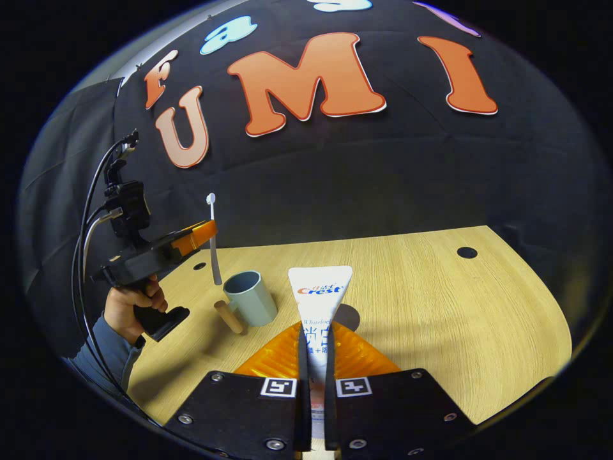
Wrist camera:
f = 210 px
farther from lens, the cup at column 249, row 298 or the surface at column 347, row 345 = cup at column 249, row 298
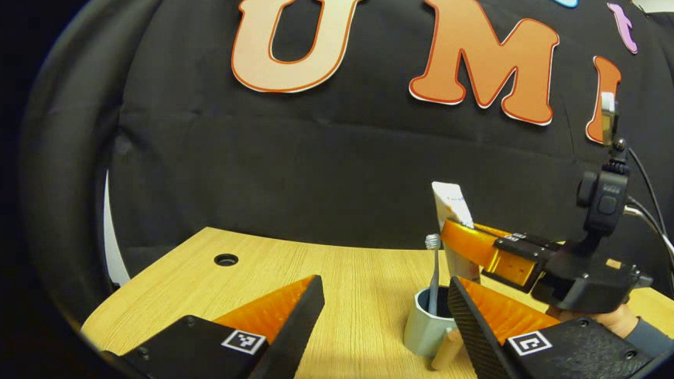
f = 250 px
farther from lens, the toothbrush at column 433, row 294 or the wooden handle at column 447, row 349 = toothbrush
